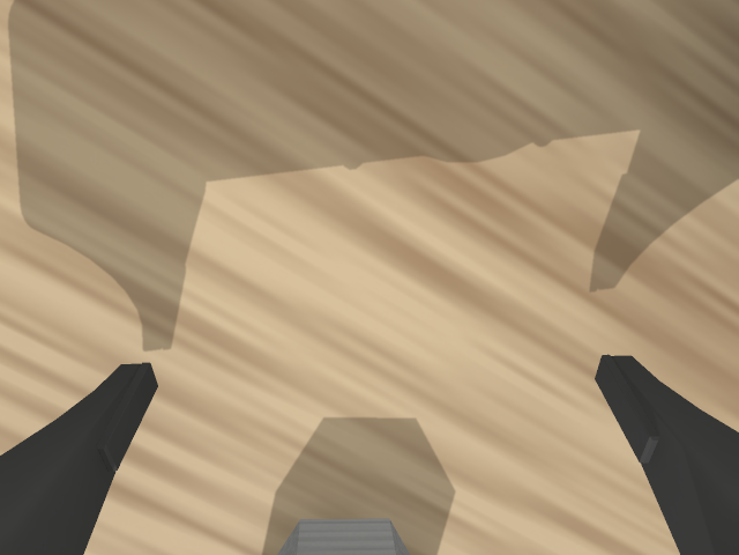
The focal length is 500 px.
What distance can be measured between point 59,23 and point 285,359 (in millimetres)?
71

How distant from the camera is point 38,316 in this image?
0.094m

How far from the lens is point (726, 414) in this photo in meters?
0.108

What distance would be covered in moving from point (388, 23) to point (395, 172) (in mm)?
26

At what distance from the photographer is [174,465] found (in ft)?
0.330

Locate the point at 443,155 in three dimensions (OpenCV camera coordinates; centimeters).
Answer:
(1.4, -2.3, 9.5)

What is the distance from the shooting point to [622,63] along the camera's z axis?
0.311 feet

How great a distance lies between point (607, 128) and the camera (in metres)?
0.096

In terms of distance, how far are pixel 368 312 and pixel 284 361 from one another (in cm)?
1.9

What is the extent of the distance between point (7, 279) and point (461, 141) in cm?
8.8

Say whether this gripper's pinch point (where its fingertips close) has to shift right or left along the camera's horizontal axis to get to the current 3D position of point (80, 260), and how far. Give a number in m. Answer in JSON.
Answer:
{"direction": "left", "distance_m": 0.054}

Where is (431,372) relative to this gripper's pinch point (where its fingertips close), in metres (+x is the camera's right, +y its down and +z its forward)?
(0.011, 0.002, 0.010)

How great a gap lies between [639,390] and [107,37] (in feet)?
0.350

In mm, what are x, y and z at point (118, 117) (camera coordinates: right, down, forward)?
(-45, -28, 90)

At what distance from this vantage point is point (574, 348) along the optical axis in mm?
103

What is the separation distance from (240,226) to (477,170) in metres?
0.046

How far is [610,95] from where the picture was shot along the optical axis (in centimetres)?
9.6

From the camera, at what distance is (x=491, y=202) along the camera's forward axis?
0.097m

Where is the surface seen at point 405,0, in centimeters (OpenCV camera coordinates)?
(0.7, -4.9, 9.0)

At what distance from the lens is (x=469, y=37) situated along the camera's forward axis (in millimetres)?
92

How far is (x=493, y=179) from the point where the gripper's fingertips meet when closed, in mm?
42
